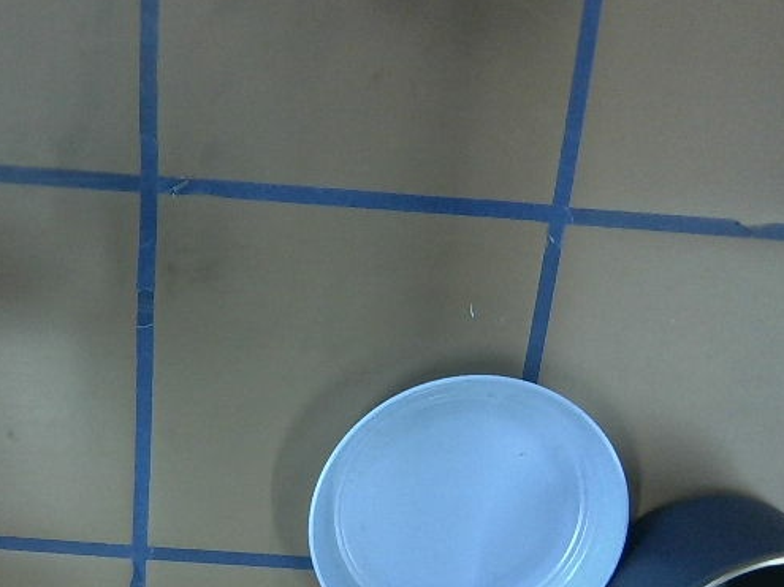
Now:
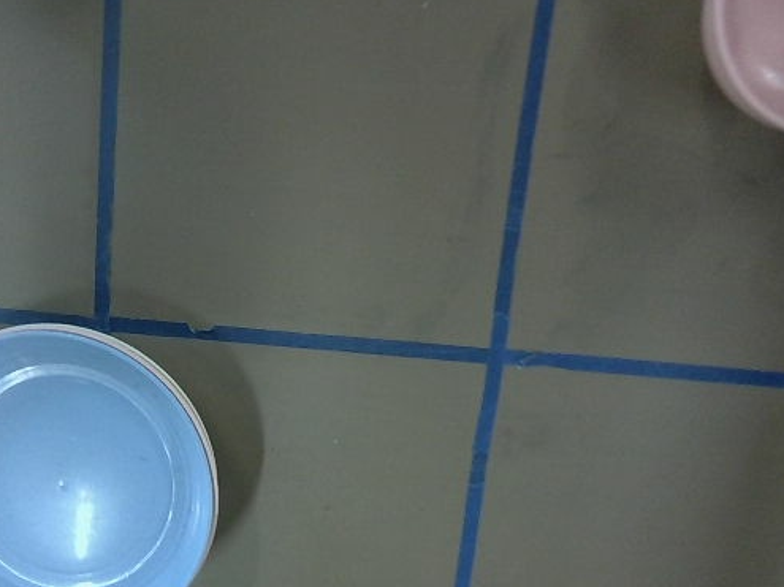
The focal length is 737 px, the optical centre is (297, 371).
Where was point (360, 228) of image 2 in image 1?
out of view
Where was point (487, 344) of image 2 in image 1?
[136, 170]
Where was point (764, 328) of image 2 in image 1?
[426, 148]
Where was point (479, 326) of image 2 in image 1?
[125, 151]
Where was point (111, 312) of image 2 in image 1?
out of view
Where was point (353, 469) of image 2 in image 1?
[14, 313]
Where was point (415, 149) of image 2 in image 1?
out of view
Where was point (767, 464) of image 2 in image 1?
[441, 297]
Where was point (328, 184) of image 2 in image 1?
out of view
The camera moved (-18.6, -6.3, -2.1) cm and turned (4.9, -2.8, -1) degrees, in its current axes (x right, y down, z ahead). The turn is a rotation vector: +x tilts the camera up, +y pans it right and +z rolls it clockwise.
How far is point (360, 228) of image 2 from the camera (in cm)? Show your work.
In image 1: out of view, so can't triangulate
Depth ≈ 44.4 cm
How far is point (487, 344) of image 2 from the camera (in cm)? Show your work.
In image 1: (136, 170)
Lens distortion: small
Corrected for the turn = (136, 170) rotated by (-4.9, 2.8, 1) degrees = (179, 235)
Parallax in x = 179 − 487 = -308 px
Pixels from centre = 179 − 297 = -118 px
Depth = (focal length × move right − pixels from centre × move ahead) / parallax = (737 × (-18.6) − (-118) × (-2.1)) / (-308) = (-13708.2 − 247.8) / (-308) = -13956 / (-308) = 45.3 cm
